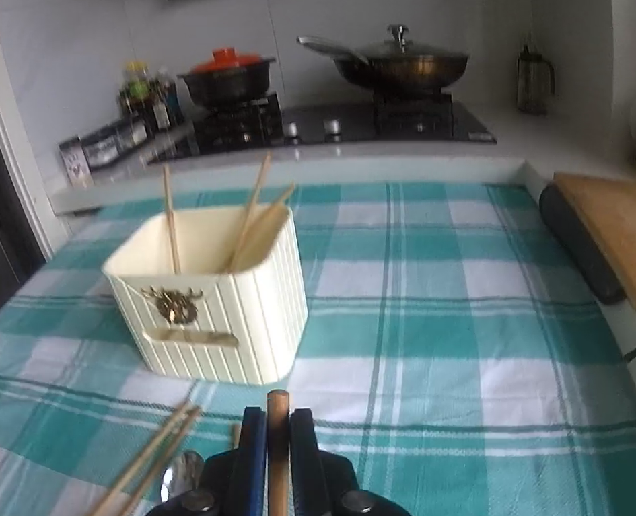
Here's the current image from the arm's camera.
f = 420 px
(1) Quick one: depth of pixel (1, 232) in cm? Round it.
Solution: About 86 cm.
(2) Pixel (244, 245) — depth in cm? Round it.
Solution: About 43 cm.
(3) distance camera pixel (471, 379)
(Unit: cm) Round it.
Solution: About 35 cm.
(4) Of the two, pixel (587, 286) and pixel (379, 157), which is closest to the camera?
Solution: Pixel (587, 286).
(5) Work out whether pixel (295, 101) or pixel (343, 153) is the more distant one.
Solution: Pixel (295, 101).
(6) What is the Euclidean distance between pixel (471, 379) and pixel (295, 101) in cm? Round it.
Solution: About 110 cm.
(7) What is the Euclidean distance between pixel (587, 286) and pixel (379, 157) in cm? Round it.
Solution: About 41 cm.
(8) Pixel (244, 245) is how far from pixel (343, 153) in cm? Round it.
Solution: About 39 cm.
